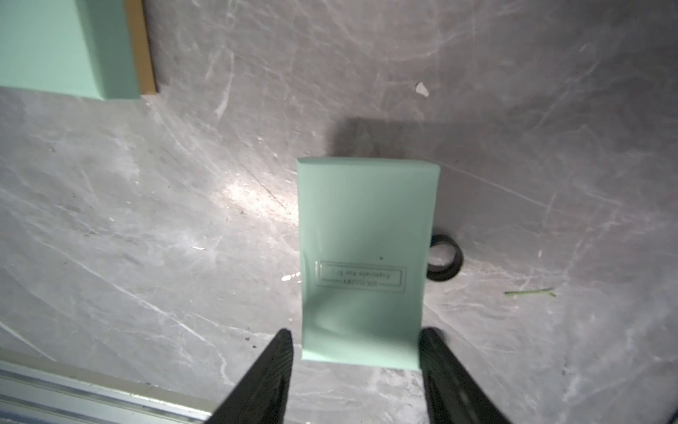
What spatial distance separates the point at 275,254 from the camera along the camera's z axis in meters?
0.134

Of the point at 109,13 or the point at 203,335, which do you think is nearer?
the point at 109,13

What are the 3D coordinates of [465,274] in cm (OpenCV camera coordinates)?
(6.4, 3.4, 13.0)

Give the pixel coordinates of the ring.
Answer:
(444, 262)

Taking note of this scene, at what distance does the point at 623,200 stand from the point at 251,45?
181 millimetres

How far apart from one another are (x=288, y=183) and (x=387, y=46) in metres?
0.071

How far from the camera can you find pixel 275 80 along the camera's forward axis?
0.340ft

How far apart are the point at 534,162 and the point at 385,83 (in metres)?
0.075

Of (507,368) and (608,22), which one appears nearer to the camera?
(608,22)

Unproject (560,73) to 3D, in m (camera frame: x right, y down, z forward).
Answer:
(0.085, -0.051, 0.096)

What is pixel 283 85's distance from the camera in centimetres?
10.4

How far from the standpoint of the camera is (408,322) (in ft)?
0.291

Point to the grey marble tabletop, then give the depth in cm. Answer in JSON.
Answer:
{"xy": [184, 219], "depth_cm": 13.0}

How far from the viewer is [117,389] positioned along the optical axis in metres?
0.181

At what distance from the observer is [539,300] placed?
132mm

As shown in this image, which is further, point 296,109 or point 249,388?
point 296,109

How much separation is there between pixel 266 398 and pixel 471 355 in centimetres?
13.3

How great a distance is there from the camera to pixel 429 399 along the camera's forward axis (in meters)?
0.086

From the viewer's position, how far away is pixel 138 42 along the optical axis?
9.4 cm
